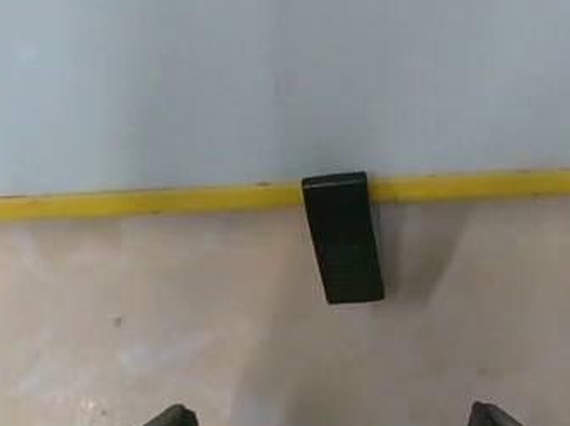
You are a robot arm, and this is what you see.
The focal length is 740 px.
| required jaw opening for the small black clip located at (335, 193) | 0.5 inches |
